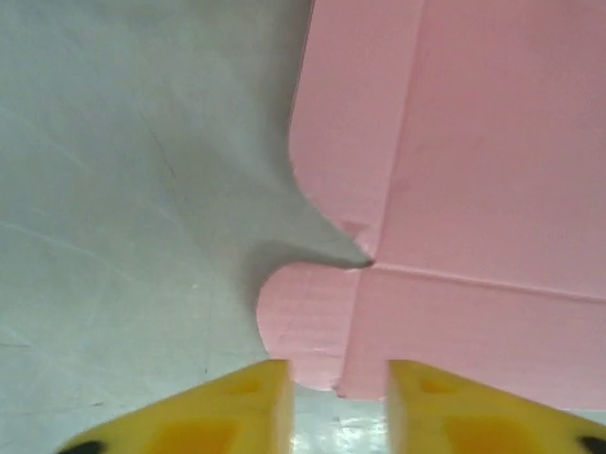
Relative to my fingers, the pink card is on my right.
The up/down offset of the pink card from the tool axis, in the gripper's own frame, is 24 millimeters up.
